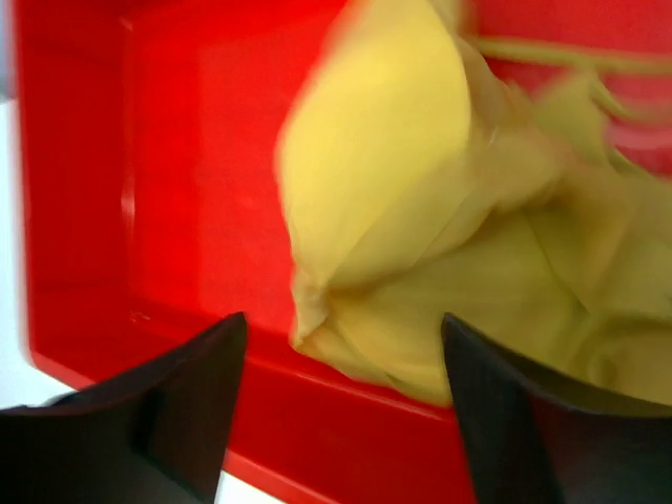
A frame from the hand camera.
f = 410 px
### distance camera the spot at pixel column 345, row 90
185 mm

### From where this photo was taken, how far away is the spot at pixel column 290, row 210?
203 mm

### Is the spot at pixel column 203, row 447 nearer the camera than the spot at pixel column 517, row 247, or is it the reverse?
the spot at pixel column 203, row 447

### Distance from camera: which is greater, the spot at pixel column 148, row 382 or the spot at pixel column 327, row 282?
the spot at pixel column 327, row 282

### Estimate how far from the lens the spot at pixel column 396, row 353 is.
201 mm

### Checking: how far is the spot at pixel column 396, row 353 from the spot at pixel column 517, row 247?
75 mm

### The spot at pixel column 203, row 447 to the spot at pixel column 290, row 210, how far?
123 mm

